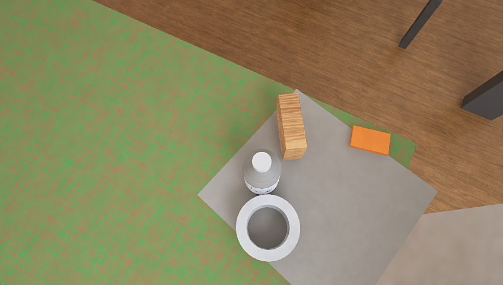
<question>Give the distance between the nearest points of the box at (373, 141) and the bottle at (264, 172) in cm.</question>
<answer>16</answer>
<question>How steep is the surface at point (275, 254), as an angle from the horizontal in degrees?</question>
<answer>0</answer>
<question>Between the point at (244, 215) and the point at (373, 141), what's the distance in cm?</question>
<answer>31</answer>
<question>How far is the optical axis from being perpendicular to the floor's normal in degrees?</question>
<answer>71</answer>
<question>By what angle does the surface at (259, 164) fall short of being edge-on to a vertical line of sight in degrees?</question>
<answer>90</answer>
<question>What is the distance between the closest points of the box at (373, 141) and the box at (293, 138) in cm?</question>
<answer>10</answer>
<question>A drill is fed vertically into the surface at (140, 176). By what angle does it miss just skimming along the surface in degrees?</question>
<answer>90</answer>
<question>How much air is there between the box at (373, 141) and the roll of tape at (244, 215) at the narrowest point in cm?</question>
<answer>18</answer>
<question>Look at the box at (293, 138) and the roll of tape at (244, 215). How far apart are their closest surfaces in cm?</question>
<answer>8</answer>
